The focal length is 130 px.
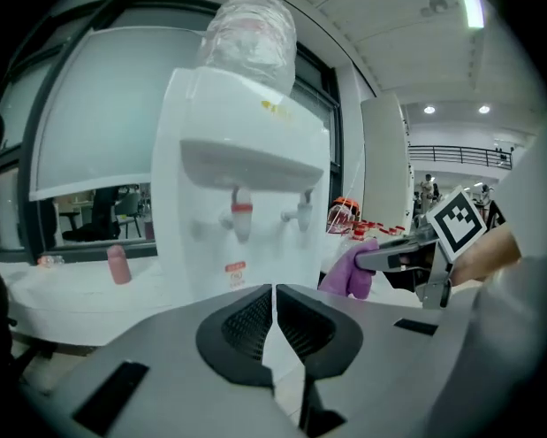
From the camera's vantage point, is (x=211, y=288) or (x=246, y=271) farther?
(x=246, y=271)

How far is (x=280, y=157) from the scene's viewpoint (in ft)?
0.59

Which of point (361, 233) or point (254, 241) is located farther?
point (361, 233)

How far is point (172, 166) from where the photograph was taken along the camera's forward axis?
10.9 cm

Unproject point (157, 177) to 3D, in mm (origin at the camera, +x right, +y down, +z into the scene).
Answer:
(-112, -41, 102)

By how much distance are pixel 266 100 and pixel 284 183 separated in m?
0.14

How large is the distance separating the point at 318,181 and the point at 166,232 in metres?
0.26

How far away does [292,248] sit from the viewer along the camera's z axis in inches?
10.71

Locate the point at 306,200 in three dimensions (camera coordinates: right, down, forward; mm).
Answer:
(51, -29, 202)

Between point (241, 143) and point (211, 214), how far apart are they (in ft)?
0.32

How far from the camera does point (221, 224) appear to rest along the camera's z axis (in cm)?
17.9

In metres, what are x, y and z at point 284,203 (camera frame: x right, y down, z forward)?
(0.021, -0.029, 0.243)

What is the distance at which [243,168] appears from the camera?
0.18 meters

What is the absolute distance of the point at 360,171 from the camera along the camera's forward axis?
1.20 m

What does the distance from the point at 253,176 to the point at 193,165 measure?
0.286 feet

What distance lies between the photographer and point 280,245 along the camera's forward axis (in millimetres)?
252

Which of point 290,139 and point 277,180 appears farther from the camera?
point 277,180

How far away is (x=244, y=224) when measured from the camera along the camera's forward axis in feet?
0.48

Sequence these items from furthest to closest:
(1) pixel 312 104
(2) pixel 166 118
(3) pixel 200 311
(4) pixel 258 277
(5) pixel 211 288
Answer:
(1) pixel 312 104 → (4) pixel 258 277 → (5) pixel 211 288 → (2) pixel 166 118 → (3) pixel 200 311

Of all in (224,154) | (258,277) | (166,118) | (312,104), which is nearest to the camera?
(166,118)

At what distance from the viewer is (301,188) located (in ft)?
0.85

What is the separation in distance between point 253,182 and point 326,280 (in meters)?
0.21

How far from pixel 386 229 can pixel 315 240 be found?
92.6 centimetres
